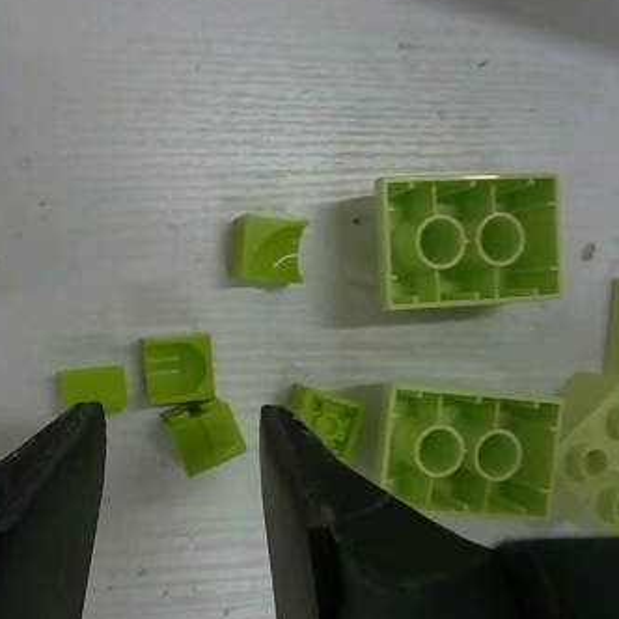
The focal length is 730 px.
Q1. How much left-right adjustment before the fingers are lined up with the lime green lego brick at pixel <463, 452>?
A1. 6.6 centimetres to the right

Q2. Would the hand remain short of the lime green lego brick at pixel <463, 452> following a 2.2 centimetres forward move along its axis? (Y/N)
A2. N

